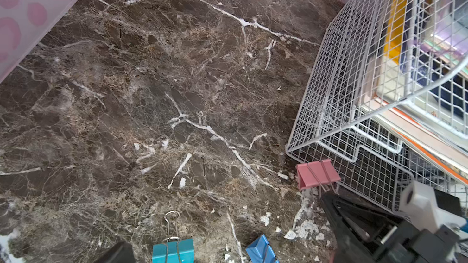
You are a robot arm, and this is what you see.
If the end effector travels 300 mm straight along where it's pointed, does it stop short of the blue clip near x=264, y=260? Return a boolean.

False

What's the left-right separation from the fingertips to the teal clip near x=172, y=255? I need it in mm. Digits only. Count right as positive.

-75

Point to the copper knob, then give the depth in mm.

Not in view

